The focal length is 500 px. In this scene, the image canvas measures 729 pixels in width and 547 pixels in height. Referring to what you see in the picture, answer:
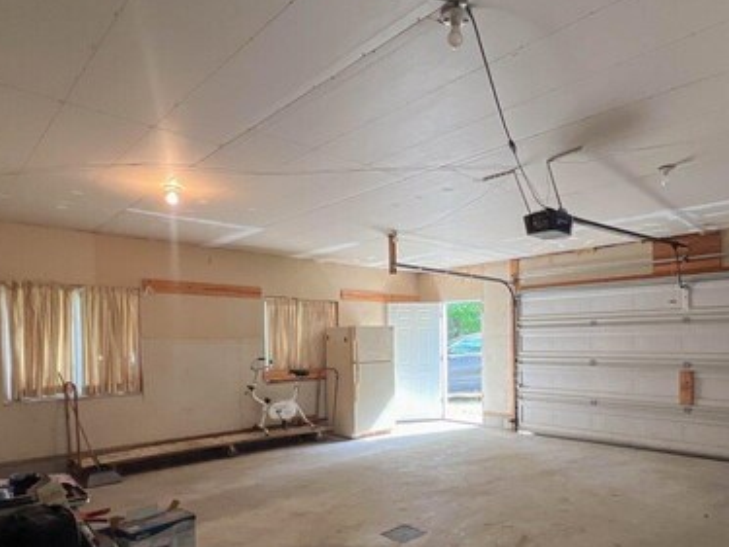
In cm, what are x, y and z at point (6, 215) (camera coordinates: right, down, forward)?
(-337, -48, 575)

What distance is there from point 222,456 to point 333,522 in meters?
3.04

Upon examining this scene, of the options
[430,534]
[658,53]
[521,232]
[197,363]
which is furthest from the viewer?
[197,363]

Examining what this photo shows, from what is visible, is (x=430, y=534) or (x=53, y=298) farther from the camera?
(x=53, y=298)

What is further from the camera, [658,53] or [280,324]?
[280,324]

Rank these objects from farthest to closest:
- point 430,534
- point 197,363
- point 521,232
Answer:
point 197,363 → point 521,232 → point 430,534

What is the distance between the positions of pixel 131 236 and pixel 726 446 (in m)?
7.35

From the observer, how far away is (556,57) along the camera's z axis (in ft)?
7.63

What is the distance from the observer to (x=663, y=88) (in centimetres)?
251

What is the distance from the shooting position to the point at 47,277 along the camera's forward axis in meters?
6.13

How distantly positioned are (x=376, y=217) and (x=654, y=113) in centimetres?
297

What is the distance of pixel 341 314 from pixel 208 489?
3.87 metres

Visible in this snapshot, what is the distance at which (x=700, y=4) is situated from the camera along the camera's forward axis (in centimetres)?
189

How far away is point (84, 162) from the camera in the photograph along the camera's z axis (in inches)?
160

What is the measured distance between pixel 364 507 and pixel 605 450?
11.5 feet

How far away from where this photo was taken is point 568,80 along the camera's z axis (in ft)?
8.24

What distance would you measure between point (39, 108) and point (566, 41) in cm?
273

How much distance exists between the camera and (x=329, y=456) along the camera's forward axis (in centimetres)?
620

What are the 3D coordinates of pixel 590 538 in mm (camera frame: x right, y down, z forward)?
(1575, 1853, 3099)

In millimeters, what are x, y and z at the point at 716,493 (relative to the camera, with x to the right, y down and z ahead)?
(3164, 1966, 3842)

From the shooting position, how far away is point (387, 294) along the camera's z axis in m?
8.93

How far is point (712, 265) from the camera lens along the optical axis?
537 cm

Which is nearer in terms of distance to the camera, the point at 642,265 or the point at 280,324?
the point at 642,265
